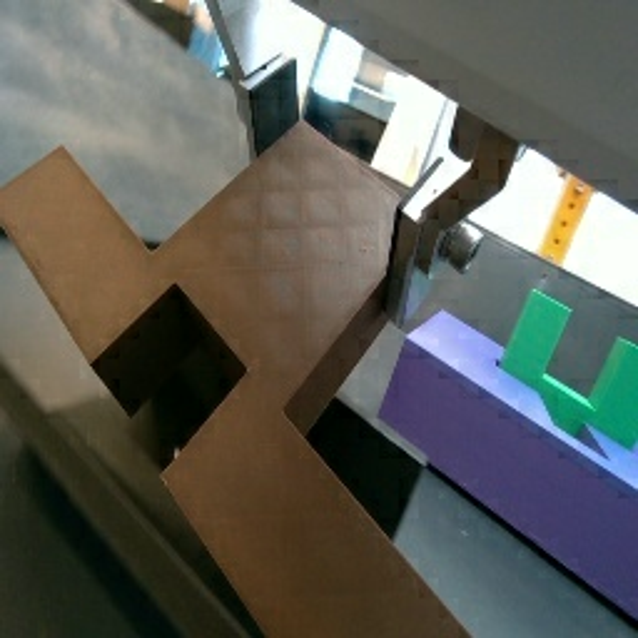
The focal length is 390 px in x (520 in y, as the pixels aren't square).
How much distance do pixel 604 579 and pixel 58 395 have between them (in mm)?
288

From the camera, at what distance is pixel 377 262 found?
12.5 cm

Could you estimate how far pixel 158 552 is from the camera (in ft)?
0.257

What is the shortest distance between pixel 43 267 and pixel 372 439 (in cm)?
11.7

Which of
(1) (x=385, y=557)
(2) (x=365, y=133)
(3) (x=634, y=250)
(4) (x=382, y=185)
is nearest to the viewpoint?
(1) (x=385, y=557)

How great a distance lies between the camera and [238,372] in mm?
119

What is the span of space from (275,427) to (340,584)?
1.26 inches

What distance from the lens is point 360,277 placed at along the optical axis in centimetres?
12.2

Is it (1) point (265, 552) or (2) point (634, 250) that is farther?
(2) point (634, 250)

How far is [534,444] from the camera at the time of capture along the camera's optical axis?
0.228 metres

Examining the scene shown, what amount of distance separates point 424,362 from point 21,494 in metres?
0.212

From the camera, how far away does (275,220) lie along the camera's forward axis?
0.132 metres

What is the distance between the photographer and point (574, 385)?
0.479m

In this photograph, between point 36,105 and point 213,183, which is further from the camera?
point 213,183

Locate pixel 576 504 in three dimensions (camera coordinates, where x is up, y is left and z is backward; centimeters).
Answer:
(-8.0, -15.2, -22.1)

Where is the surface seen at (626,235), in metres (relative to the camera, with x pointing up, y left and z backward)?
(0.088, -0.445, -0.544)

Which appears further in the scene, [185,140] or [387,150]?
[387,150]

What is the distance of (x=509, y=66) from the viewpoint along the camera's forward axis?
64mm

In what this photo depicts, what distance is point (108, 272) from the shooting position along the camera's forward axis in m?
0.122

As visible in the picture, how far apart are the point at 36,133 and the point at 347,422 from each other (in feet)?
0.922

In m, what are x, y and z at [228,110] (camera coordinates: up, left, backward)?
(0.213, 0.115, -0.530)

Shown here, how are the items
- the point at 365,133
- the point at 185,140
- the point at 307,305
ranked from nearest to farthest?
the point at 307,305
the point at 185,140
the point at 365,133

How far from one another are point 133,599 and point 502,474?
8.26 inches
